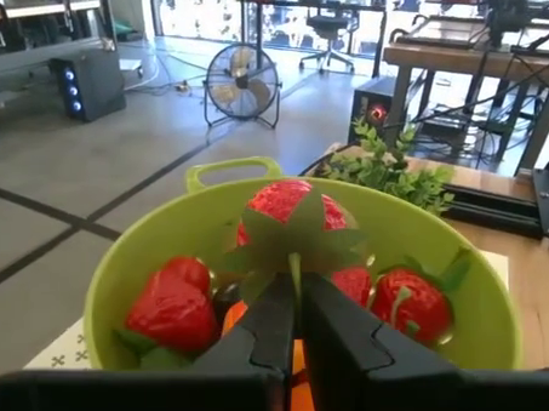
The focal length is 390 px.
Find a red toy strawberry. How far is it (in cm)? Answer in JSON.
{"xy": [412, 304], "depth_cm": 14.8}
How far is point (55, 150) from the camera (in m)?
2.671
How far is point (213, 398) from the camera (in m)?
0.034
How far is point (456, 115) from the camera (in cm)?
254.0
